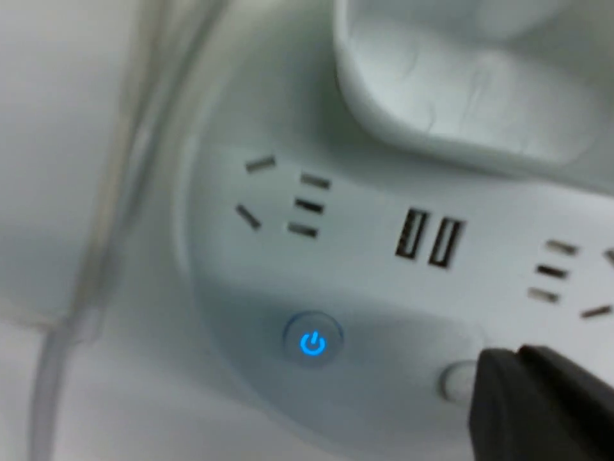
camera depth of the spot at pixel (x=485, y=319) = 5.7in.
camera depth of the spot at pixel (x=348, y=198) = 5.5in.
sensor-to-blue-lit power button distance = 5.9in.
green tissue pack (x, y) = Green tissue pack not found.
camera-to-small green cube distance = Not in the image.
